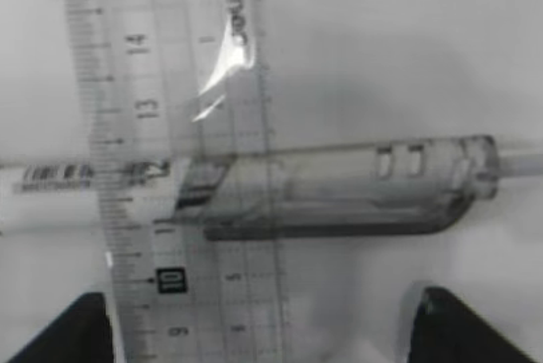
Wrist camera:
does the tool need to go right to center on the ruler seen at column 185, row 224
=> no
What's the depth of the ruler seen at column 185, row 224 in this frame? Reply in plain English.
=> Seen from the camera, the ruler seen at column 185, row 224 lies at a depth of 11.3 centimetres.
